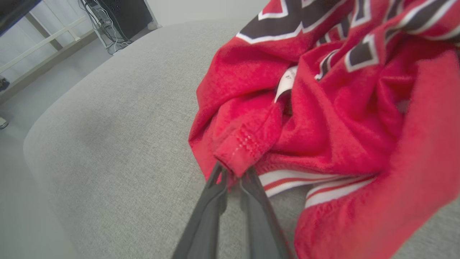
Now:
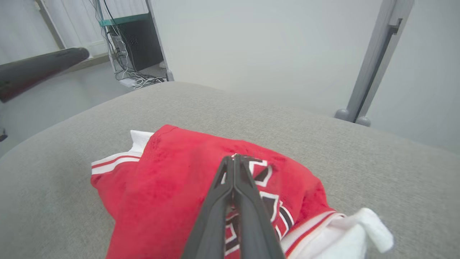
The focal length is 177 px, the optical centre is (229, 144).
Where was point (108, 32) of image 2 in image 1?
[86, 3]
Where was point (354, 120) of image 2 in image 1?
hidden
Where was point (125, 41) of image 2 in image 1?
[106, 8]
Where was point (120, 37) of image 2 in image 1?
[101, 6]
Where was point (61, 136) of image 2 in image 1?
[75, 96]
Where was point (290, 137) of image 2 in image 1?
hidden
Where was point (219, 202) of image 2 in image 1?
on the gripper
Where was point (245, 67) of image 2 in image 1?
out of view
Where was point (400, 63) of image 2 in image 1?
out of view
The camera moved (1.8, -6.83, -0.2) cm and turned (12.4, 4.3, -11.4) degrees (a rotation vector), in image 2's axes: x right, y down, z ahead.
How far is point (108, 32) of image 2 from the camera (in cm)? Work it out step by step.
Same point in image 1: (86, 3)
Lens distortion: too large to triangulate
Depth ≈ 170.2 cm
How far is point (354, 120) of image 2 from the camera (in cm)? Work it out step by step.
Same point in image 1: hidden, so can't triangulate
Depth ≈ 59.2 cm
